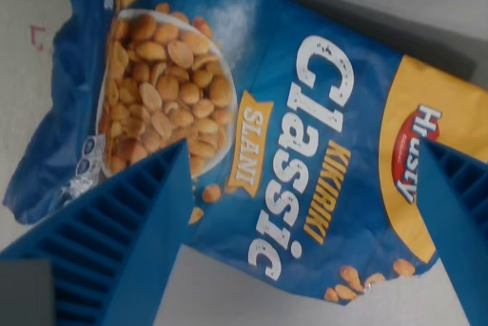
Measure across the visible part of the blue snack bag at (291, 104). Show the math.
Real span ≈ 13.7 cm
Edges: (246, 270), (317, 13)
Span in pixels = sqrt((317 - 246)^2 + (270 - 13)^2) = 267 px
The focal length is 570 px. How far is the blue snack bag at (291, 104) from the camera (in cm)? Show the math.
Distance from the camera = focal length * real span / span in pixels = 570 * 13.7 / 267 = 29.2 cm
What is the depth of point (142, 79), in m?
0.27
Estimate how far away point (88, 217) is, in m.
0.11
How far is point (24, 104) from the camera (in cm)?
28.6
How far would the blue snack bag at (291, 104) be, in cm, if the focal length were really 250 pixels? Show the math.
Distance from the camera = focal length * real span / span in pixels = 250 * 13.7 / 267 = 12.8 cm
